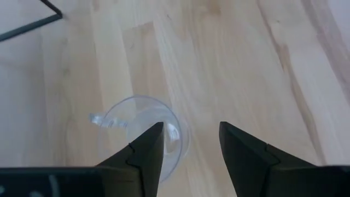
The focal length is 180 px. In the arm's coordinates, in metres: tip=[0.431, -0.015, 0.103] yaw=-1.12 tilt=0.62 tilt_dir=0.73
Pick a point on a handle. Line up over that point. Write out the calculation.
Handle: at (99, 120)
Spot straight below the gripper: (202, 137)
Error right in the image ≈ -0.140 m
Error up in the image ≈ 0.025 m
Image right, in the arm's axes = (cos(yaw), sin(yaw)) = (cos(-1.12), sin(-1.12)) = (0.436, -0.900)
Image up, in the arm's axes = (-sin(yaw), cos(yaw)) = (0.900, 0.436)
Move = error right · image right + error up · image up = -0.140 · (0.436, -0.900) + 0.025 · (0.900, 0.436) = (-0.039, 0.137) m
Goal = tip + move = (0.431, -0.015) + (-0.039, 0.137) = (0.392, 0.122) m
Distance to move = √((-0.039)² + 0.137²) = 0.142 m
Lined up before moving (within 0.02 m)? 0.142 ≥ 0.02, so no
